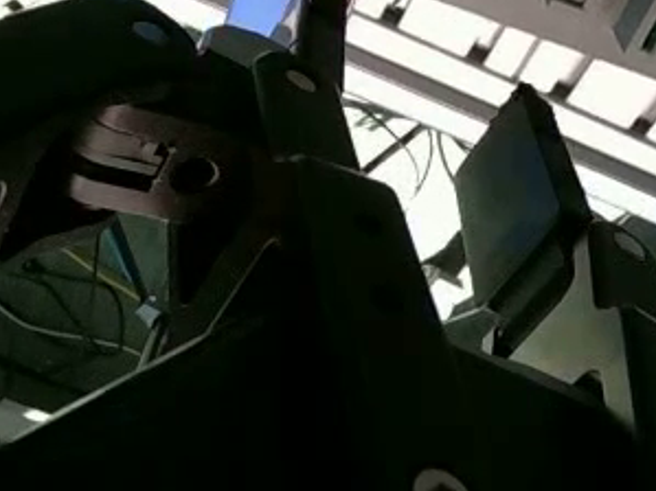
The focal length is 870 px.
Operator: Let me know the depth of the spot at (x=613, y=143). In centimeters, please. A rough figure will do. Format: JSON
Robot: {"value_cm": 38}
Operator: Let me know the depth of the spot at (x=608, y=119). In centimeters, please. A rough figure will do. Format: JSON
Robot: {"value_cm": 37}
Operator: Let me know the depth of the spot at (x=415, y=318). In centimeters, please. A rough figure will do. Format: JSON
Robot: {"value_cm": 8}
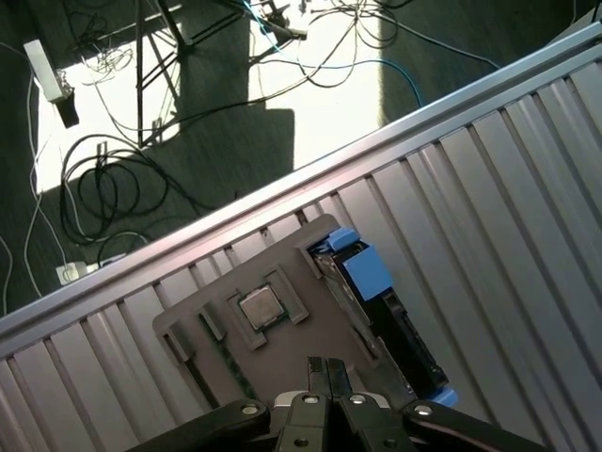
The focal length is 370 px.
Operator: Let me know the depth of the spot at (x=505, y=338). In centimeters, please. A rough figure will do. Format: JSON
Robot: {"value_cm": 38}
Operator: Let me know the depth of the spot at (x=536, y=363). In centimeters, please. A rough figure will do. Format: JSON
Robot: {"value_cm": 38}
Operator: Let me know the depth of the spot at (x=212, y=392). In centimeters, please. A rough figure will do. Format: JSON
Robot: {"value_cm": 36}
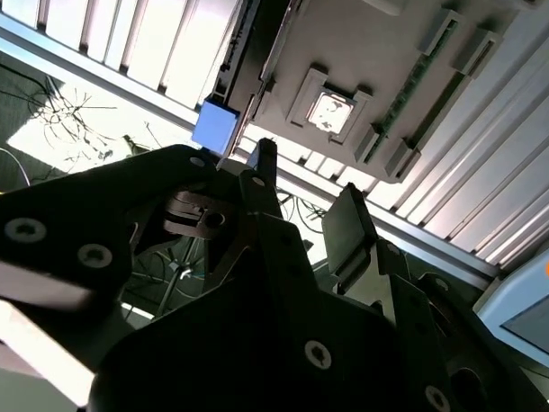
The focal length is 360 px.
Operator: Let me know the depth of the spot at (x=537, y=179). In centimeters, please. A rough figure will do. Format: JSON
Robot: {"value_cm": 37}
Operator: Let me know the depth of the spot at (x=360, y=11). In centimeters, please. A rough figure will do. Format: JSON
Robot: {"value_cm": 29}
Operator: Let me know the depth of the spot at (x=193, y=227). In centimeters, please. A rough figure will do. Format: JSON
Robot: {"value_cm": 11}
